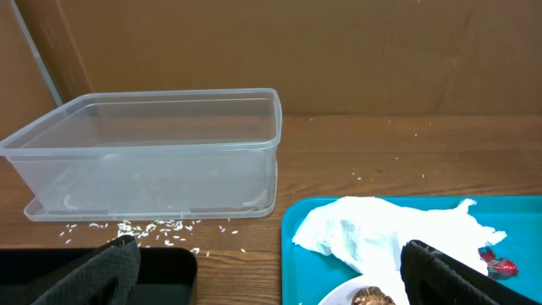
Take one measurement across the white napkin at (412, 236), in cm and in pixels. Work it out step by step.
Actual size ≈ 20.3 cm
Edges: (296, 234), (503, 238)
Size in the image = √((503 − 296)² + (238 − 234)²) = 207 px
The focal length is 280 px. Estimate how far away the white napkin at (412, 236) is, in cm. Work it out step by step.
Distance from the camera = focal length × actual size / size in the image = 280 × 20.3 / 207 = 27.5 cm
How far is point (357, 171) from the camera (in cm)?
41.9
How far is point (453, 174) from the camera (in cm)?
40.5
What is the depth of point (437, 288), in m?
0.08
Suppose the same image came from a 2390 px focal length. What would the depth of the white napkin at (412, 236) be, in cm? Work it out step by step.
Distance from the camera = focal length × actual size / size in the image = 2390 × 20.3 / 207 = 234.4 cm
